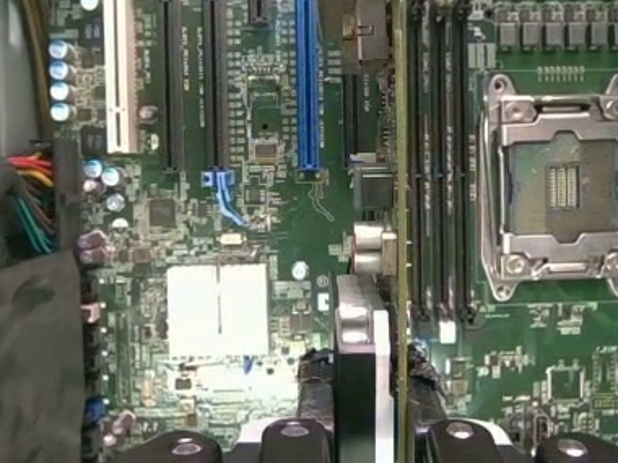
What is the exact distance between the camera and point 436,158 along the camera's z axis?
0.937ft

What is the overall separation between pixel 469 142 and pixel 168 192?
5.41 inches

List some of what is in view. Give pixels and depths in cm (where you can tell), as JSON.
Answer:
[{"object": "open processor socket", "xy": [557, 187], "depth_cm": 28.6}, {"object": "green motherboard", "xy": [225, 212], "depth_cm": 27.7}, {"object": "gpu", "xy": [369, 327]}]

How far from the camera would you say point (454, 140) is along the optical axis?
0.934 ft

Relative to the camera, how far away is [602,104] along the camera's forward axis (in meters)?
0.280

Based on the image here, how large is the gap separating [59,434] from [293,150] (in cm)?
15.0

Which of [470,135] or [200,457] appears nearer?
[200,457]

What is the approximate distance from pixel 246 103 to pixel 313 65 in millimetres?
34

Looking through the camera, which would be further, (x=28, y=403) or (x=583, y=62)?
(x=583, y=62)

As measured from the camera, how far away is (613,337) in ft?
0.968

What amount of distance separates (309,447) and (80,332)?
0.194m

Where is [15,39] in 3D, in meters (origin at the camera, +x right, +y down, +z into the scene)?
(-0.125, -0.082, 0.270)

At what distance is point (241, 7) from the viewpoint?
11.11 inches

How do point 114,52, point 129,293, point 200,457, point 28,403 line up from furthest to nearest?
point 129,293, point 114,52, point 28,403, point 200,457

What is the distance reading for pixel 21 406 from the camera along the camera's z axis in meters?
0.225

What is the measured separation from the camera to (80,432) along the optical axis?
27.8cm

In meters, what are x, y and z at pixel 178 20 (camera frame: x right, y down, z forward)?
(-0.058, -0.094, 0.281)

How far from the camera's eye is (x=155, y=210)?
29.1 centimetres
